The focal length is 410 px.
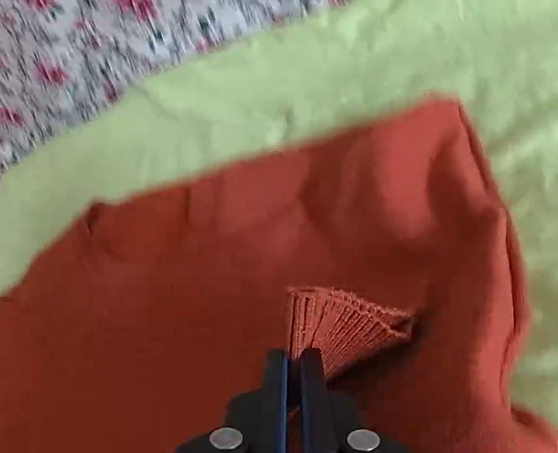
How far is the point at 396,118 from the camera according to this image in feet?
0.681

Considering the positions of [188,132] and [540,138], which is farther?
[188,132]

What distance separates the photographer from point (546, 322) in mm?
131

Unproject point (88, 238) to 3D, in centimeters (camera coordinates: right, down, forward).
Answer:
(-15.8, 0.8, 31.3)

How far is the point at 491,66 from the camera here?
0.713ft

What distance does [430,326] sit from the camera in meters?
0.139

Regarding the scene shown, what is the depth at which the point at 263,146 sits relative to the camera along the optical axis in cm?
29.4

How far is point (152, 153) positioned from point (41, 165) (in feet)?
0.812

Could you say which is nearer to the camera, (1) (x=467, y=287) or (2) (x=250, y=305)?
(1) (x=467, y=287)

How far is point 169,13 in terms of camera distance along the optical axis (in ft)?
1.188

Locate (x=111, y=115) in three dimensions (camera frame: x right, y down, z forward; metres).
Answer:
(-0.192, -0.130, 0.429)

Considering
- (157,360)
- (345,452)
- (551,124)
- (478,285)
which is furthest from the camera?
(157,360)

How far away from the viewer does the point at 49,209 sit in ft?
1.381

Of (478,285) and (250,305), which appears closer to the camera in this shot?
(478,285)

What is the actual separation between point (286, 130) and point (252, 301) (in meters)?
0.133

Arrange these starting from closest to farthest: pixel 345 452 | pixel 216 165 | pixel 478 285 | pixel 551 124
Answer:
pixel 345 452
pixel 478 285
pixel 551 124
pixel 216 165

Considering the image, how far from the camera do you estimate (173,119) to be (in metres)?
0.362

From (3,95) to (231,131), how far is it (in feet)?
1.260

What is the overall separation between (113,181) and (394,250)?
29.0 cm

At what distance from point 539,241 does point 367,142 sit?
0.102 meters

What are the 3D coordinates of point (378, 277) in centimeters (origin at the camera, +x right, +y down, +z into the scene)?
(4.6, 2.3, 18.3)

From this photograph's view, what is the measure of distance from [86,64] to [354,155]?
14.26 inches

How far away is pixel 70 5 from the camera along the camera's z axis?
1.134 ft
